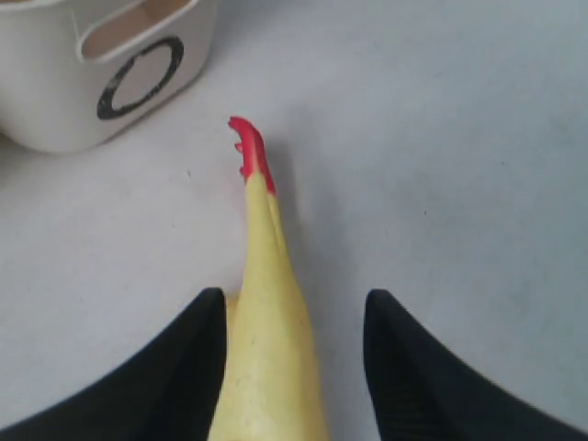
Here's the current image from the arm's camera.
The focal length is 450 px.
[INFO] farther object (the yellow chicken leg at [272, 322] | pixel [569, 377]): pixel [569, 377]
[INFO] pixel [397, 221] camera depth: 13.5 inches
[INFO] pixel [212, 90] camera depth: 13.5 inches
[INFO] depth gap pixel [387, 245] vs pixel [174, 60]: 2.0 inches
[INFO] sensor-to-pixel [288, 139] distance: 13.6 inches
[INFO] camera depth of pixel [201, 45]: 11.7 inches
